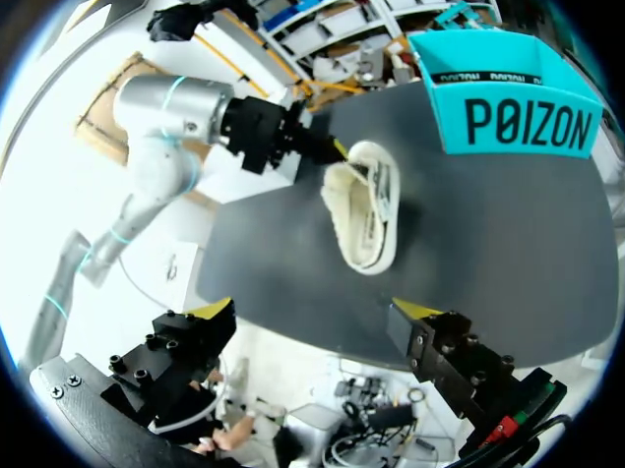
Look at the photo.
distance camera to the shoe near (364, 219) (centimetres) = 34.1
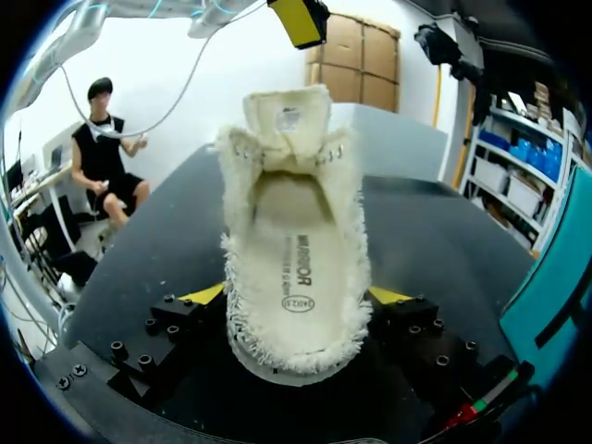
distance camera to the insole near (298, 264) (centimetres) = 12.3
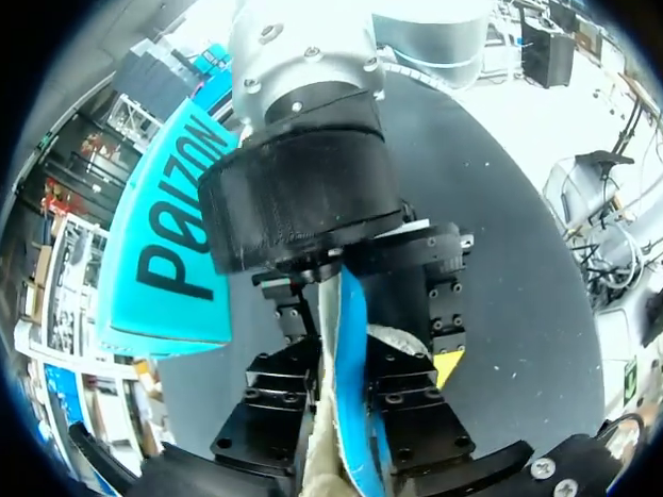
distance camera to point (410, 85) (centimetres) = 25.5
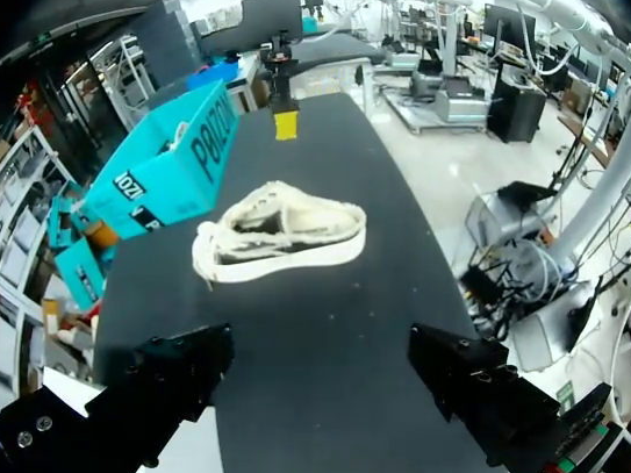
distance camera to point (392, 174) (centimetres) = 43.4
